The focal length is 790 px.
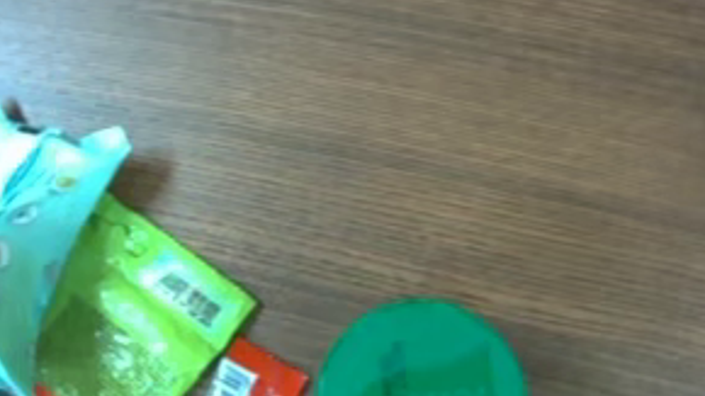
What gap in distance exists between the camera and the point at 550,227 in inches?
12.69

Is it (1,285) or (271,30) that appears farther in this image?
(271,30)

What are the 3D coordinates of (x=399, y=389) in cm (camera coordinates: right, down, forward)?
(1.4, 5.8, 23.3)

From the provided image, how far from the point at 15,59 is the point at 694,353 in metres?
0.315

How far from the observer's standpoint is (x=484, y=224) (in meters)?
0.325

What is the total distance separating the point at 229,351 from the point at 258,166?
0.259ft

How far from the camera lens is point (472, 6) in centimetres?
34.2

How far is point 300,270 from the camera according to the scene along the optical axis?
329mm

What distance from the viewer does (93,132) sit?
0.348 m

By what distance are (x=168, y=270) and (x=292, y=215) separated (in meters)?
0.057

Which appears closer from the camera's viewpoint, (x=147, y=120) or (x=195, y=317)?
(x=195, y=317)

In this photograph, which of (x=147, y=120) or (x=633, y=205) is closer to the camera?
(x=633, y=205)

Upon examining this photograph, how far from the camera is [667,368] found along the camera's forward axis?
0.308 meters

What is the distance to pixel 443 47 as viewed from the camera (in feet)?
1.115

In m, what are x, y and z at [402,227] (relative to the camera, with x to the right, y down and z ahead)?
(0.021, 0.013, 0.328)

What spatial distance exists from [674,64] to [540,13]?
2.31 inches

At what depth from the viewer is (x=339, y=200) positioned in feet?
1.092

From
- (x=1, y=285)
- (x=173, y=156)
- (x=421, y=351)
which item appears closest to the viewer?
(x=421, y=351)

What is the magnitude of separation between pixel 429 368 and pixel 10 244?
0.560 ft

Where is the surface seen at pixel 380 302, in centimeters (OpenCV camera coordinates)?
(1.1, 4.3, 32.3)

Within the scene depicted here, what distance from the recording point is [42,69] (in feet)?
1.168

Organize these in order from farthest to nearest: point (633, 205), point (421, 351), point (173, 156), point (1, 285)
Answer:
1. point (173, 156)
2. point (633, 205)
3. point (1, 285)
4. point (421, 351)

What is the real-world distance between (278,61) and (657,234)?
0.174 metres
